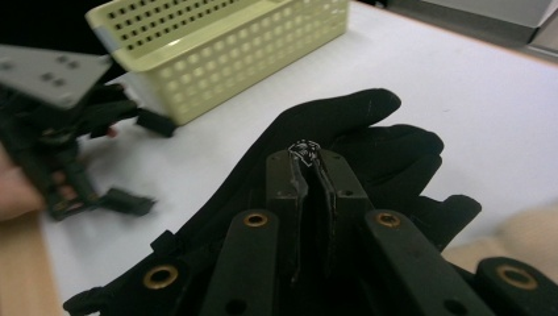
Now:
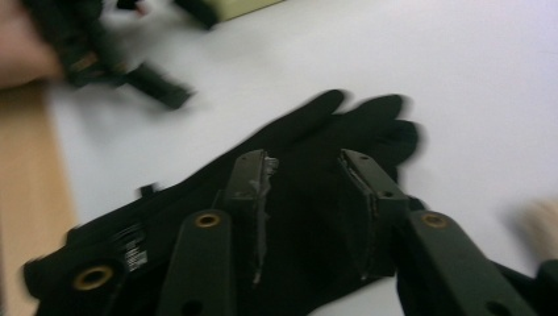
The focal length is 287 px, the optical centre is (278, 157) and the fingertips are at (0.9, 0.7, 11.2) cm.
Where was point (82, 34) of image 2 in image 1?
[61, 178]
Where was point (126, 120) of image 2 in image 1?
[106, 230]
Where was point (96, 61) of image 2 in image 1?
[74, 195]
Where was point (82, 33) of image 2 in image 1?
[61, 177]
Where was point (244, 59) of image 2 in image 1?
[199, 159]
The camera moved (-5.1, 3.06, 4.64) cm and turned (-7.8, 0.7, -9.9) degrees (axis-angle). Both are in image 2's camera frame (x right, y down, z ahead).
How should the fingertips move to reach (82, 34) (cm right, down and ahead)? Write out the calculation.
Match in image 1: (61, 178)
Lens distortion: small
With the camera's turn undone = (61, 178) rotated by (7.8, -0.7, 9.9) degrees = (57, 100)
Disparity in y = 100 − 34 = 66 px
Pixels from centre = 100 − 157 = -57 px
Depth = (focal length × move down − pixels from centre × move ahead) ÷ disparity = (287 × 3.06 − (-57) × 4.64) ÷ 66 = (878.22 − (-264.48)) ÷ 66 = 1142.7 ÷ 66 = 17.3 cm
Right of the camera ≈ -12.0 cm
Down from the camera ≈ -7.5 cm
Offset = (right, down, depth) − fingertips = (-12.0, -7.5, 17.3) − (0.9, 0.7, 11.2) = (-12.9, -8.2, 6.1) cm
Would the fingertips close on that exact spot? no
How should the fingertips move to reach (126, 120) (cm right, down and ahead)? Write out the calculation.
Match in image 1: (106, 230)
Lens distortion: small
With the camera's turn undone = (106, 230) rotated by (7.8, -0.7, 9.9) degrees = (98, 160)
Disparity in y = 160 − 120 = 40 px
Pixels from centre = 160 − 157 = 3 px
Depth = (focal length × move down − pixels from centre × move ahead) ÷ disparity = (287 × 3.06 − 3 × 4.64) ÷ 40 = (878.22 − 13.92) ÷ 40 = 864.3 ÷ 40 = 21.6 cm
Right of the camera = (x − centre x) × depth ÷ focal length = (126 − 278) × 21.6 ÷ 287 = -11.4 cm
Down from the camera = (y − centre y) × depth ÷ focal length = (120 − 157) × 21.6 ÷ 287 = -2.8 cm
Offset = (right, down, depth) − fingertips = (-11.4, -2.8, 21.6) − (0.9, 0.7, 11.2) = (-12.3, -3.5, 10.4) cm
Would the fingertips close on that exact spot? no
